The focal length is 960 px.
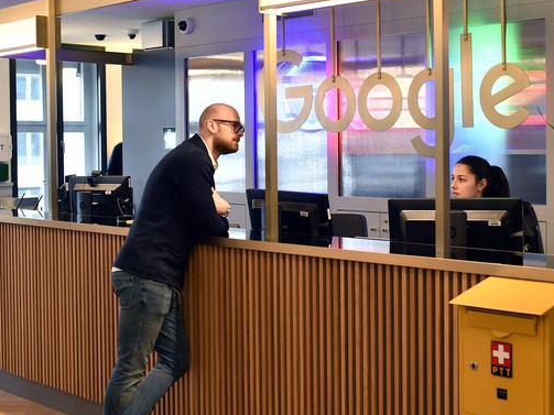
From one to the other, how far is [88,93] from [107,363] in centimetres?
1004

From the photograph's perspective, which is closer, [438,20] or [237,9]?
[438,20]

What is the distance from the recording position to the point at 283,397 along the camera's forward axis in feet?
12.8

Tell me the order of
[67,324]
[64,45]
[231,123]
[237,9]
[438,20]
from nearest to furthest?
[438,20]
[231,123]
[67,324]
[237,9]
[64,45]

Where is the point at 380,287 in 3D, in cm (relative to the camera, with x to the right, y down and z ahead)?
(37, 29, 345)

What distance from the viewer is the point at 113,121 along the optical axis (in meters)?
14.7

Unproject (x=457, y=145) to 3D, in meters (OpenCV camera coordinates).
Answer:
(1.32, -0.45, 6.96)

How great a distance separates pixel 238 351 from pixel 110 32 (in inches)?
309

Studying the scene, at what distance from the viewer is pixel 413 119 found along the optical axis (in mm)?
7181

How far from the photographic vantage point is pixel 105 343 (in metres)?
4.86

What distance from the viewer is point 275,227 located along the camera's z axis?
4173mm

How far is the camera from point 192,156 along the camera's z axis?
13.2ft

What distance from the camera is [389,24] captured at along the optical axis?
732 cm

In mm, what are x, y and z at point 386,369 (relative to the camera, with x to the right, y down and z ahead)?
(394, 584, 3468)

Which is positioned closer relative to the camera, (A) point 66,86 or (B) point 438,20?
(B) point 438,20

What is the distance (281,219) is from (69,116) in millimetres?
9797

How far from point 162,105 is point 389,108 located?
3.87 metres

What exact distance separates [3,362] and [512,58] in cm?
387

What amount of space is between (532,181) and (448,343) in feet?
11.8

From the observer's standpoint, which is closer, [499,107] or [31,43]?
[31,43]

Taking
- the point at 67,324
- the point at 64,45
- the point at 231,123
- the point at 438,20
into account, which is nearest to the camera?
the point at 438,20

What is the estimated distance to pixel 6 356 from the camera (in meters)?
5.69

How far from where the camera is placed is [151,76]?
1080cm
